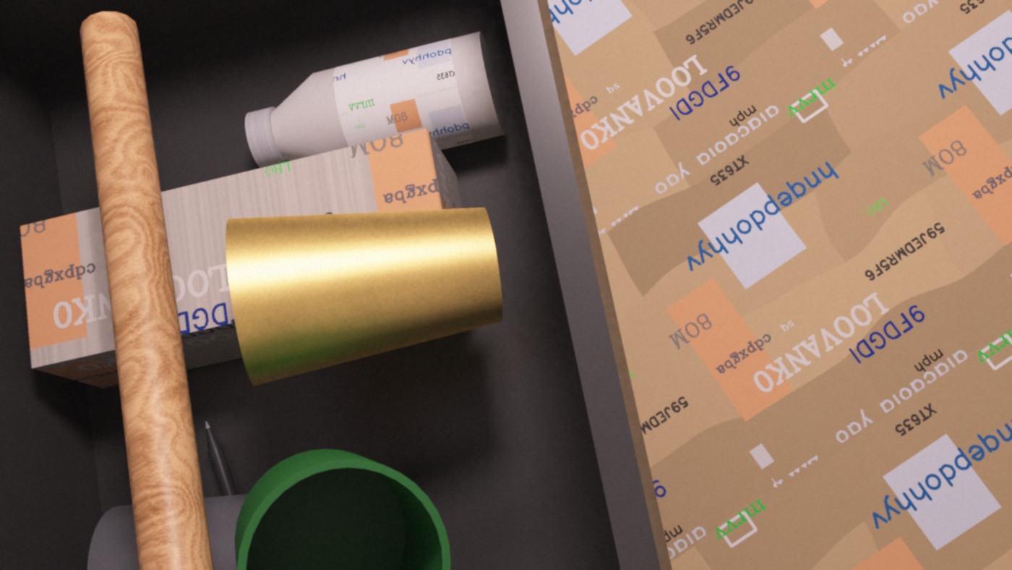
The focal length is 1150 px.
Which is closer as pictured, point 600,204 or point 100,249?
point 100,249

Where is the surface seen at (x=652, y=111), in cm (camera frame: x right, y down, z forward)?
(7.6, -9.1, 60.0)

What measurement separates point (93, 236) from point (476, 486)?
0.735 ft

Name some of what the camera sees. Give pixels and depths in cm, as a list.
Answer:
- bottle (385,103): 56.3 cm

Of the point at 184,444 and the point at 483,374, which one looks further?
the point at 483,374

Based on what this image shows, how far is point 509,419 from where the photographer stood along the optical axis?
1.910 feet

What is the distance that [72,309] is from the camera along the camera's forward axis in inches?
21.64

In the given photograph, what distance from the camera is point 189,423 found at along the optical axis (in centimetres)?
42.9

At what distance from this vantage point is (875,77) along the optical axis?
0.585 meters

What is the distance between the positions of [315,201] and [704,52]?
0.716ft

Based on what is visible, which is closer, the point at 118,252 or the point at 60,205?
the point at 118,252

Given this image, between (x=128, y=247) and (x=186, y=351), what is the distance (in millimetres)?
124

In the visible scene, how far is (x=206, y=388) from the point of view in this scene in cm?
60.8

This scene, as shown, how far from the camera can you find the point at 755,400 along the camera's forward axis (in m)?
0.569

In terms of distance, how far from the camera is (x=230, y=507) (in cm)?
53.6

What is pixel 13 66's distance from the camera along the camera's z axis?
618mm

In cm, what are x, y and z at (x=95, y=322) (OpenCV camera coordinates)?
(-19.5, 1.8, 54.6)

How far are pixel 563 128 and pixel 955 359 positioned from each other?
0.254m
